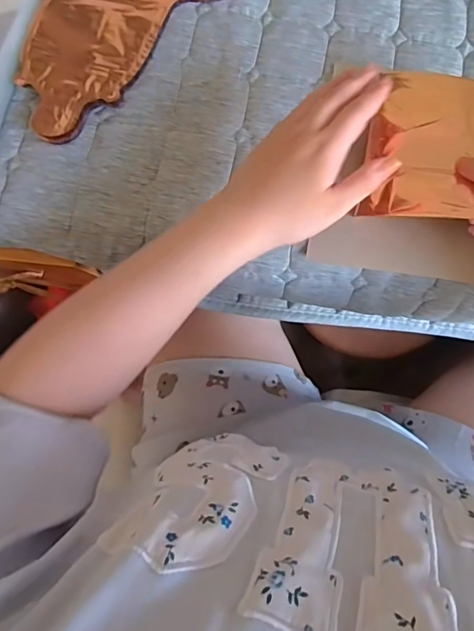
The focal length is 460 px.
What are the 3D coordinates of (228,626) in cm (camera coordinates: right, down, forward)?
(-0.1, 13.8, 23.6)

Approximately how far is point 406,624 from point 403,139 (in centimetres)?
32.5

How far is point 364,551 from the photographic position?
0.270 metres

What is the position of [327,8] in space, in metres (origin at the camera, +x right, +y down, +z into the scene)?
(0.089, -0.305, 0.409)

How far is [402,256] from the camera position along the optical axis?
1.251 feet

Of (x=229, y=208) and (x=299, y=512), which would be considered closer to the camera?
(x=299, y=512)

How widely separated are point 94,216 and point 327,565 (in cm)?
32.3

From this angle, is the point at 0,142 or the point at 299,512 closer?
the point at 299,512

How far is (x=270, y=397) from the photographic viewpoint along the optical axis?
59.9 cm

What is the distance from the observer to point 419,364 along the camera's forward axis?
1040 millimetres

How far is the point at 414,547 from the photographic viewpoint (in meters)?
0.265

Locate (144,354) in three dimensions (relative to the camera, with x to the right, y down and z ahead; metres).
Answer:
(-0.071, 0.027, 0.395)

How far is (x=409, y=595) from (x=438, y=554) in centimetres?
3.5

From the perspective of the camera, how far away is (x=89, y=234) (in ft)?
1.413

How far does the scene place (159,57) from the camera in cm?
43.0

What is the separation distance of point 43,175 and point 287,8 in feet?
0.924

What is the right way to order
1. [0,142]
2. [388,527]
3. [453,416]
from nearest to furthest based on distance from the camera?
[388,527]
[0,142]
[453,416]

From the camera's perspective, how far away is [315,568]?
257 millimetres

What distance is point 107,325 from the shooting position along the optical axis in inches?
14.13

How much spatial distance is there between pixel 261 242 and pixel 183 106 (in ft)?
0.584

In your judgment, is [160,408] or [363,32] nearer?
[363,32]

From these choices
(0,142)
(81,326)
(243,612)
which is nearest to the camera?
(243,612)

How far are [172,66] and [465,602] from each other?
46.2 centimetres
